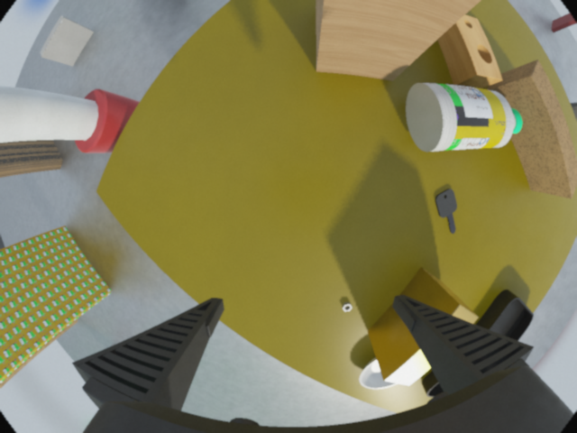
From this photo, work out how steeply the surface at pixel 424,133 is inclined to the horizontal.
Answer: 90°.
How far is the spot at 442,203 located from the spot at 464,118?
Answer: 4 in.
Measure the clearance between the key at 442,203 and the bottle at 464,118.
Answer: 2 in.
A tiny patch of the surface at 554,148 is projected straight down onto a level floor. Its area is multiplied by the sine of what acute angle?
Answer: 0°.
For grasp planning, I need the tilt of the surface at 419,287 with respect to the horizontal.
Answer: 90°.
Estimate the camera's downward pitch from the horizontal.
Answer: 77°.
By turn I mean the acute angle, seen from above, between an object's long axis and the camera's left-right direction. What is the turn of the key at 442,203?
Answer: 63°.
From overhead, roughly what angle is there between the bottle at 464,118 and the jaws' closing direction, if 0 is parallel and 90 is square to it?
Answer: 11°.
